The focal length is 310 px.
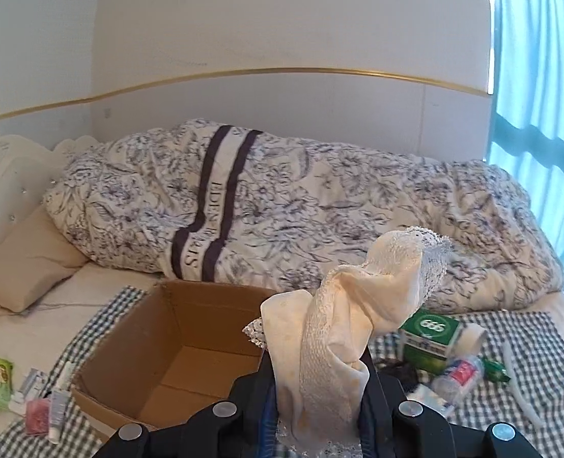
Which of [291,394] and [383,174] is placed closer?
[291,394]

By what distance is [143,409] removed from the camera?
409 mm

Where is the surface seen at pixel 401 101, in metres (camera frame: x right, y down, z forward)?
(0.499, -0.569, 1.214)

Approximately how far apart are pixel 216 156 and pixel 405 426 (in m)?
0.947

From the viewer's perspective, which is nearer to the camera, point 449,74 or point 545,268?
point 545,268

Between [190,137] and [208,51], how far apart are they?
64.1cm

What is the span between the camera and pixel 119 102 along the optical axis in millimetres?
1448

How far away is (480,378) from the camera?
399mm

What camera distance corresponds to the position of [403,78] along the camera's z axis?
46.34 inches

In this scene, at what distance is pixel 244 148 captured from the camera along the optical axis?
975mm

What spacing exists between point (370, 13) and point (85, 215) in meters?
1.334

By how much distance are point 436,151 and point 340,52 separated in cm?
60.7

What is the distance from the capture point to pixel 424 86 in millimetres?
1168

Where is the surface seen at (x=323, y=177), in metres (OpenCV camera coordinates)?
(0.123, -0.155, 0.931)

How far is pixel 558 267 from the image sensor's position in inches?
22.53

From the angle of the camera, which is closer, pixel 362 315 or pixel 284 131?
pixel 362 315

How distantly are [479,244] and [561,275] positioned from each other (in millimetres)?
280

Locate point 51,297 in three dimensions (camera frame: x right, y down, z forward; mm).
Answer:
(-665, 164, 701)

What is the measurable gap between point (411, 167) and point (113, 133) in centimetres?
151.1

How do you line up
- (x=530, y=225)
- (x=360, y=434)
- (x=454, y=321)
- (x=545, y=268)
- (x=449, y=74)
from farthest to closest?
(x=449, y=74) → (x=530, y=225) → (x=545, y=268) → (x=454, y=321) → (x=360, y=434)

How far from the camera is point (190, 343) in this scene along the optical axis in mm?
546

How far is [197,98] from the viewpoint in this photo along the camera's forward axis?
1.374 metres

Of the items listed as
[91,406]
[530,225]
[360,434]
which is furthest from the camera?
[530,225]
